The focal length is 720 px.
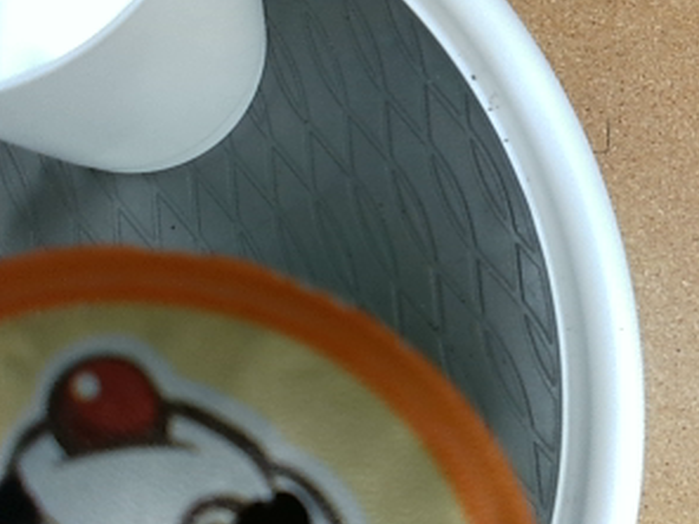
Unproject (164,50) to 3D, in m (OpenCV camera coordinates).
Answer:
(-0.028, -0.032, 0.111)

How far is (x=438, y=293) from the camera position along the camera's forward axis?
0.171 meters

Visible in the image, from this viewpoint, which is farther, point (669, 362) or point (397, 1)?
point (669, 362)

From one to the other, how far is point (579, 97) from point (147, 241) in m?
0.253

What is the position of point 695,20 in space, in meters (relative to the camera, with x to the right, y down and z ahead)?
(0.171, -0.119, 0.357)

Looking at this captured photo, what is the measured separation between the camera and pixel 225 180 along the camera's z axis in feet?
0.572

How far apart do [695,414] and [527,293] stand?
0.718 feet

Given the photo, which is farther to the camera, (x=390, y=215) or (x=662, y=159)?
(x=662, y=159)

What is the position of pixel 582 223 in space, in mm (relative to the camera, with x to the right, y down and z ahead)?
(52, -9, 162)

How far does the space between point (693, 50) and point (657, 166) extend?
61 mm

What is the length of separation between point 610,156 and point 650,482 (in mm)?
155

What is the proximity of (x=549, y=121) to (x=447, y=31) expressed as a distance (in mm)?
32

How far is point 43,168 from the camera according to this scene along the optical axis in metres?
0.175

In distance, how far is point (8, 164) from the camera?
175 mm

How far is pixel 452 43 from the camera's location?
0.563ft

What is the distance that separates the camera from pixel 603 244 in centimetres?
16.0

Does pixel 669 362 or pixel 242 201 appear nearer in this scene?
pixel 242 201

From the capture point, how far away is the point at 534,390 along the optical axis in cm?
16.8

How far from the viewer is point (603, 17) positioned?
0.357 metres

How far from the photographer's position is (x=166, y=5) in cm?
10.0
